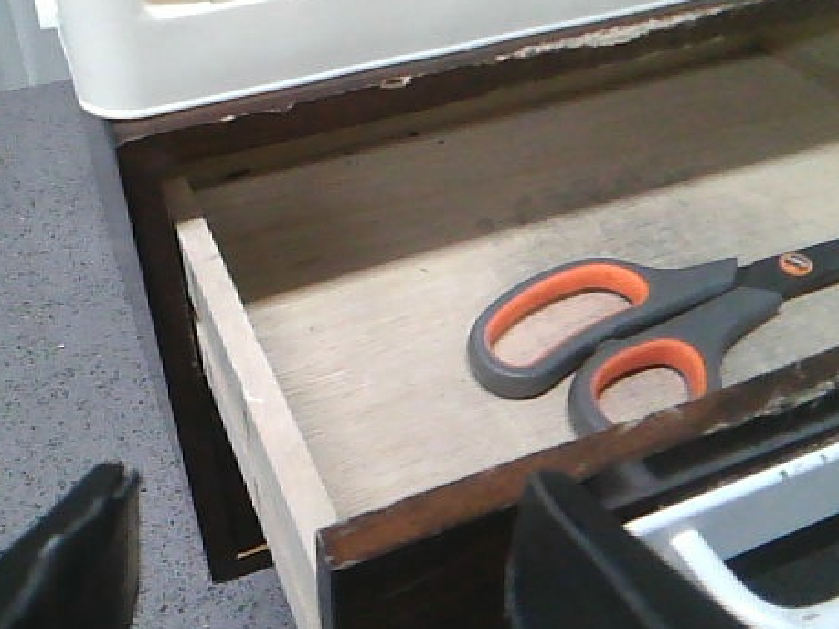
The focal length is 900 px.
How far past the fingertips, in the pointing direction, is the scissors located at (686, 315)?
170 millimetres
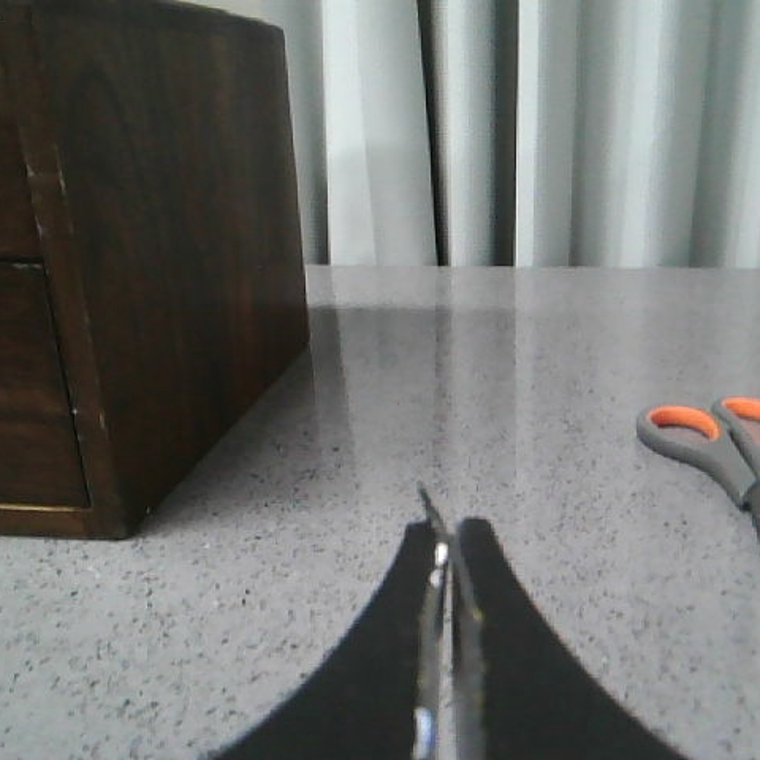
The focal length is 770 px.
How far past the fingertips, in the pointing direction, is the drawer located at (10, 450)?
177 millimetres
